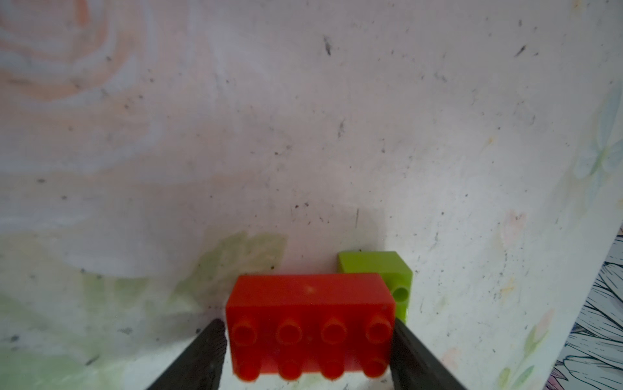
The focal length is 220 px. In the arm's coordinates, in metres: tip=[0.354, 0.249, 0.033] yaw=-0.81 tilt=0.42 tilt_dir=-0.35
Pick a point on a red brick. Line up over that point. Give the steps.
Red brick: pixel (310, 300)
Going straight down, the gripper lands at: (307, 328)
Error right in the picture ≈ -0.001 m
Error up in the picture ≈ 0.018 m
Picture right, in the arm's axes = (cos(yaw), sin(yaw)) = (cos(-0.81), sin(-0.81)) = (0.689, -0.724)
Picture up, in the arm's axes = (-sin(yaw), cos(yaw)) = (0.724, 0.689)
Move = error right · picture right + error up · picture up = -0.001 · (0.689, -0.724) + 0.018 · (0.724, 0.689) = (0.012, 0.013) m
Target = tip + move = (0.354, 0.249) + (0.012, 0.013) = (0.366, 0.262) m
Distance to move = √(0.012² + 0.013²) = 0.018 m
Lined up before moving (within 0.02 m)? 0.018 < 0.02, so yes
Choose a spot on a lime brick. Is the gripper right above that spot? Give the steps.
Lime brick: pixel (371, 263)
Going straight down, the gripper lands at: (307, 328)
Error right in the picture ≈ 0.039 m
Error up in the picture ≈ 0.016 m
Picture right, in the arm's axes = (cos(yaw), sin(yaw)) = (cos(-0.81), sin(-0.81)) = (0.689, -0.724)
Picture up, in the arm's axes = (-sin(yaw), cos(yaw)) = (0.724, 0.689)
Move = error right · picture right + error up · picture up = 0.039 · (0.689, -0.724) + 0.016 · (0.724, 0.689) = (0.038, -0.017) m
Target = tip + move = (0.354, 0.249) + (0.038, -0.017) = (0.392, 0.232) m
Distance to move = √(0.038² + (-0.017)²) = 0.042 m
Lined up (within 0.02 m)? 0.042 ≥ 0.02, so no
